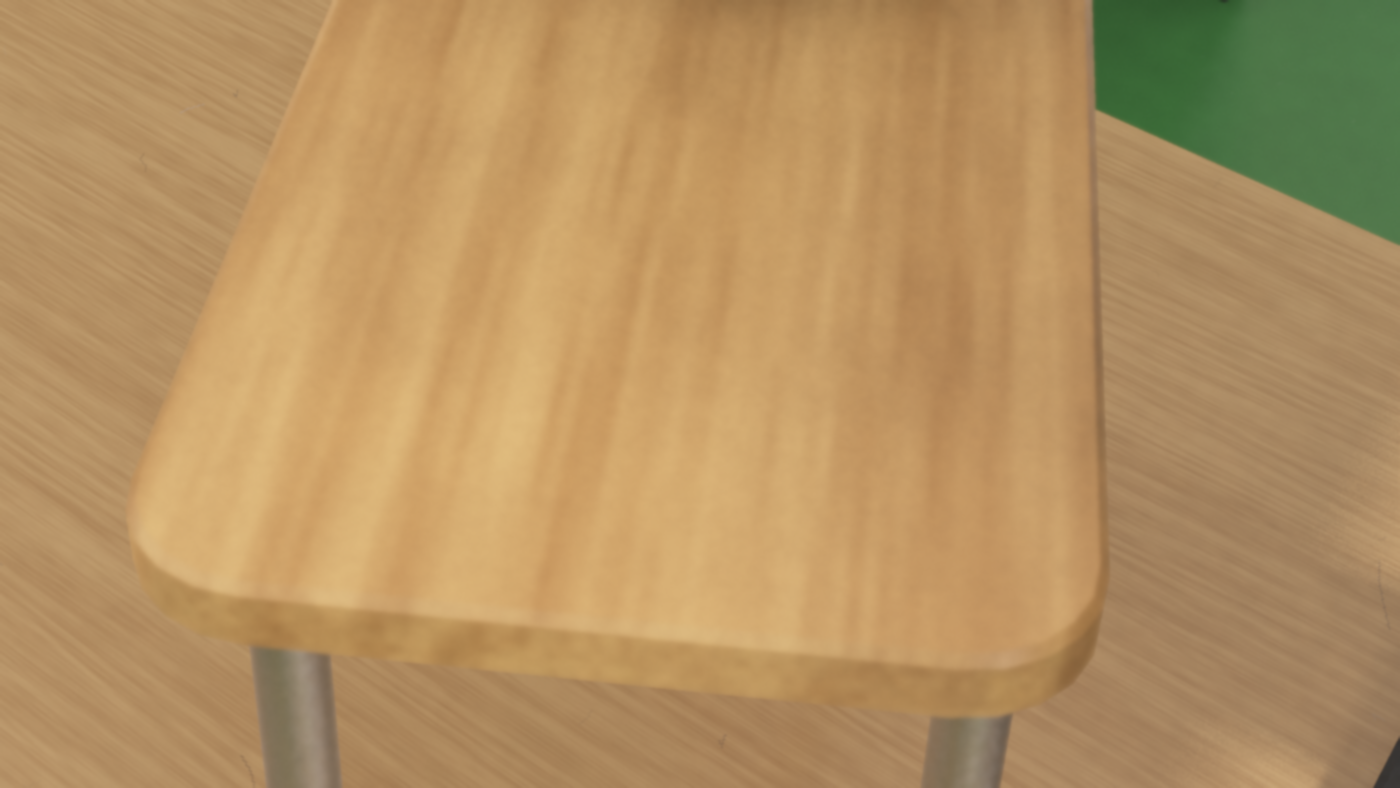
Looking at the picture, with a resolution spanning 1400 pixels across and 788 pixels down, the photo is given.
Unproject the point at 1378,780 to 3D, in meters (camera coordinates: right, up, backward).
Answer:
(0.130, -0.074, -0.472)

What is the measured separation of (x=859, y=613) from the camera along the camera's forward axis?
21.1 cm

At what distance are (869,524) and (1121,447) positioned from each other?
34.6 centimetres

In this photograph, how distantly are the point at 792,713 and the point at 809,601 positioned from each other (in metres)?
0.28

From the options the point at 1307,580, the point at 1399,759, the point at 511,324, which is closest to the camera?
the point at 511,324

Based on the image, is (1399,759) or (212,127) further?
(212,127)

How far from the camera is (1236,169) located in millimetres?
2207

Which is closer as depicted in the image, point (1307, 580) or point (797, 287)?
point (797, 287)

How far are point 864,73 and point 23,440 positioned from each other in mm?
321

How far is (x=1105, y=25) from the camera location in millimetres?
2386

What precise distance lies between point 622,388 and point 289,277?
37 millimetres

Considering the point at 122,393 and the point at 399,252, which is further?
the point at 122,393

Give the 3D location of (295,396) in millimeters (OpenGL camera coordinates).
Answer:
(-38, 0, -230)

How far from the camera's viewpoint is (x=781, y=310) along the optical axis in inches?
9.56

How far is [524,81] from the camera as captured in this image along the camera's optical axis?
0.894 feet

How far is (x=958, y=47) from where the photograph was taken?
0.28 m

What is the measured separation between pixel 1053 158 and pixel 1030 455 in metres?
0.05

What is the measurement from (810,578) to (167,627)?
1.031 ft

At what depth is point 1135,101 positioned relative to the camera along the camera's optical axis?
2286mm

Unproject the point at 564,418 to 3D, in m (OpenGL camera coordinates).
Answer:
(-0.013, -0.002, -0.229)

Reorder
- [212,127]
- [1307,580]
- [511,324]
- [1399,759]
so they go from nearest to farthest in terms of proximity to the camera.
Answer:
[511,324] < [1399,759] < [1307,580] < [212,127]

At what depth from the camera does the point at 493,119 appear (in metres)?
0.27

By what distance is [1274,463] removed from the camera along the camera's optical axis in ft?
1.82
